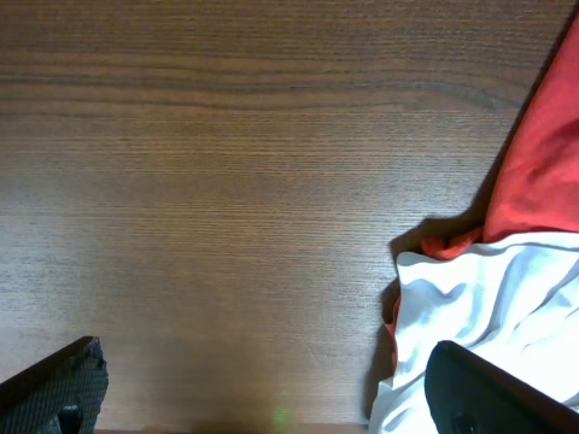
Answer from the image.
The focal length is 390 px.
In terms of depth, which comes first from the camera: the surface at <156, 308> or the surface at <274, 53>? The surface at <274, 53>.
How far does the surface at <168, 373> lie from the point of view of this shot? Give it in centimeters. Write numbers in words. Thirty-three centimetres.
Work out how far the surface at <566, 135> is from the camera's viewpoint. Give it in centimeters. Write numbers in words. Twenty-three centimetres.
Distance, the surface at <274, 53> to the surface at <290, 380>? Give it in centimeters. Write numbers in words. Twenty-five centimetres.
Need the farther of the surface at <290, 380> and the surface at <259, 169> from the camera. The surface at <290, 380>.
